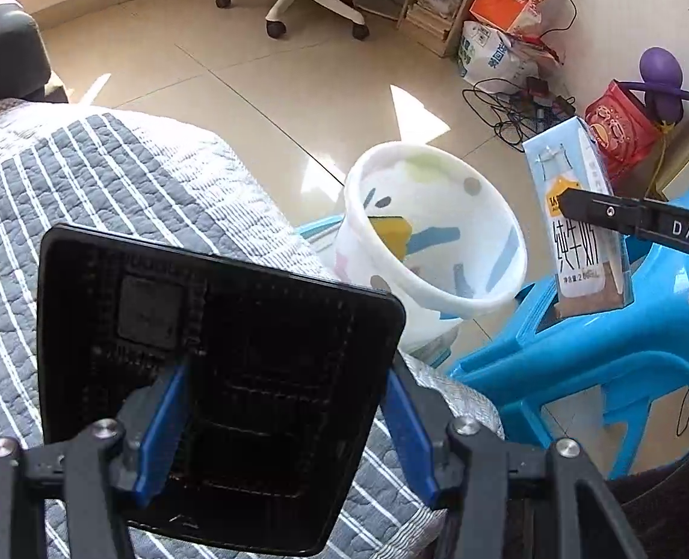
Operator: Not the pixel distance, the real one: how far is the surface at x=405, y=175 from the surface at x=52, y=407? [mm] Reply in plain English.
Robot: About 377 mm, straight-line.
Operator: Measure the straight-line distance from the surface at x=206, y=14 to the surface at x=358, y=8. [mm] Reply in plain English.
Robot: It's about 682 mm.
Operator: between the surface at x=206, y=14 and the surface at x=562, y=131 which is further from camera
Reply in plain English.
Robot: The farther one is the surface at x=206, y=14.
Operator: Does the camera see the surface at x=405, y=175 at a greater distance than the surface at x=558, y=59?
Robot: No
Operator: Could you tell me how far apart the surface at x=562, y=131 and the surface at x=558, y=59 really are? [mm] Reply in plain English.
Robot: Close to 1320 mm.
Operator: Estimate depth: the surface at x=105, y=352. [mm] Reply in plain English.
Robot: Looks like 113 mm.
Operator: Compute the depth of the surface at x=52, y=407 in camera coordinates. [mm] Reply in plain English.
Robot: The camera is 94 mm from the surface at x=52, y=407.
